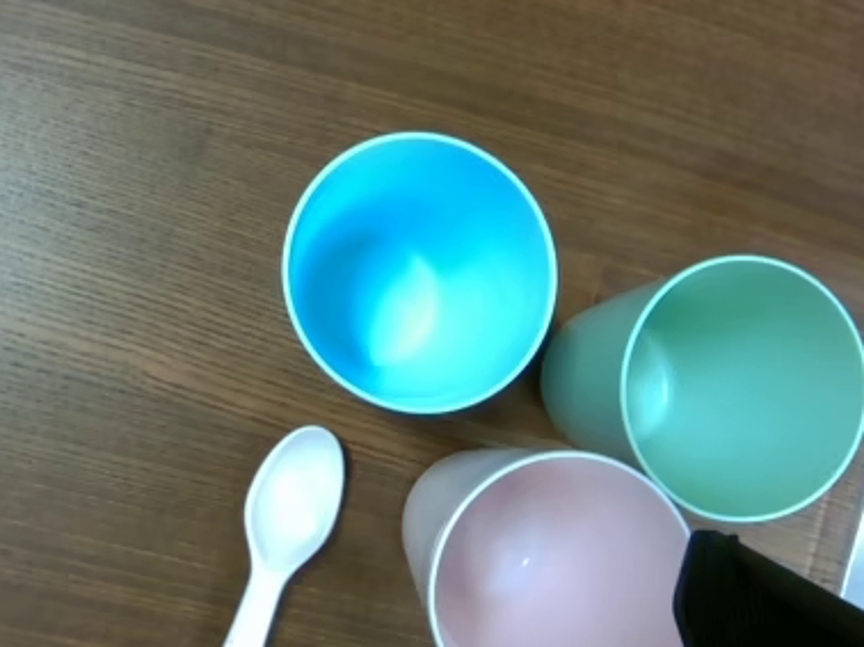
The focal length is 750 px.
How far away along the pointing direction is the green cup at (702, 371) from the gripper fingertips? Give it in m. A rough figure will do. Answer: 0.17 m along the approach axis.
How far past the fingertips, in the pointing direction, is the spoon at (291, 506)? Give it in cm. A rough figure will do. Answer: Approximately 14 cm.
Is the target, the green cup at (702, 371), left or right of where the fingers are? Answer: That's right.
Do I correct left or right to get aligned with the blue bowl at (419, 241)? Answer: For the blue bowl at (419, 241), it's right.
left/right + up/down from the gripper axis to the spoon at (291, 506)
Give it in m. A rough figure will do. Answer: The alignment correction needed for the spoon at (291, 506) in the gripper's frame is 0.01 m to the left and 0.11 m down.
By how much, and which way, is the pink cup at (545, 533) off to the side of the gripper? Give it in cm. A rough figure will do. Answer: My estimate is 8 cm to the right.
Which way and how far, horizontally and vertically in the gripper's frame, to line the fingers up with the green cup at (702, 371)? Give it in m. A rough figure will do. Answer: In the tool frame, pointing the fingers straight at the green cup at (702, 371) calls for a shift of 0.14 m to the right and 0.07 m down.
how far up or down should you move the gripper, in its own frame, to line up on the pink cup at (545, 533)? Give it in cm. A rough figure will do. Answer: The up/down offset of the pink cup at (545, 533) from the tool axis, in the gripper's frame, is 11 cm down.
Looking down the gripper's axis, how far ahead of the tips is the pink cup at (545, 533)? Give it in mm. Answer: 124 mm or so.
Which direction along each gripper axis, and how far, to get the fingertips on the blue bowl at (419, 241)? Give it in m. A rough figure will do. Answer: The gripper should go 0.03 m to the right, 0.03 m down and 0.19 m forward.
